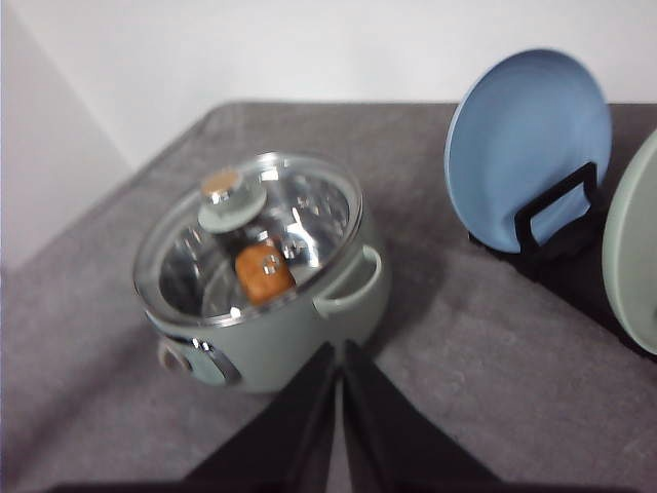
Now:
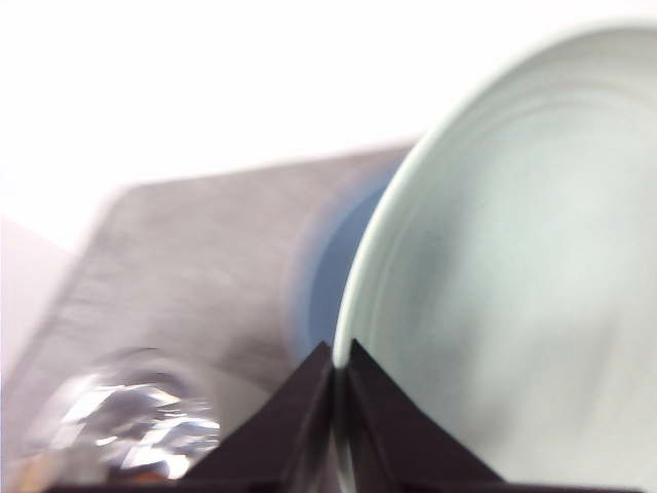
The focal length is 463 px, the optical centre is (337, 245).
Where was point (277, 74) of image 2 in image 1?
[419, 14]
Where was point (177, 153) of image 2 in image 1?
[292, 73]
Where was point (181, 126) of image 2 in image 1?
[310, 47]
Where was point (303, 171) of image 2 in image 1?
[403, 107]
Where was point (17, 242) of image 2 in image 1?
[87, 134]
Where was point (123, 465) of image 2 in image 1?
[247, 236]
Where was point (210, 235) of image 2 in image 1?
[308, 139]
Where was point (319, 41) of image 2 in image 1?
out of view
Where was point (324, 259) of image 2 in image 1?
[481, 88]
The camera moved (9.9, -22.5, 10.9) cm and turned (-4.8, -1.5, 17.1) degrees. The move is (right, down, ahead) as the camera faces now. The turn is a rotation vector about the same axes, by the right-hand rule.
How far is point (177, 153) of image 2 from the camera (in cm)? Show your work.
In image 1: (292, 73)
Lens distortion: small
With the camera's turn undone = (292, 73) rotated by (4.8, 1.5, -17.1) degrees = (247, 49)
Shift in y = 49 - 153 = -104 px
Pixels from centre = 49 - 245 = -196 px
Depth = (focal length × move down - pixels from centre × move ahead) / shift = (463 × (-22.5) - (-196) × 10.9) / (-104) = (-10417.5 - (-2136.4)) / (-104) = -8281.1 / (-104) = 79.6 cm
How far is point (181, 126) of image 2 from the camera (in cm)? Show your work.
In image 1: (310, 47)
Lens distortion: small
With the camera's turn undone = (310, 47) rotated by (4.8, 1.5, -17.1) degrees = (256, 16)
Shift in y = 16 - 126 = -110 px
Pixels from centre = 16 - 245 = -229 px
Depth = (focal length × move down - pixels from centre × move ahead) / shift = (463 × (-22.5) - (-229) × 10.9) / (-110) = (-10417.5 - (-2496.1)) / (-110) = -7921.4 / (-110) = 72.0 cm
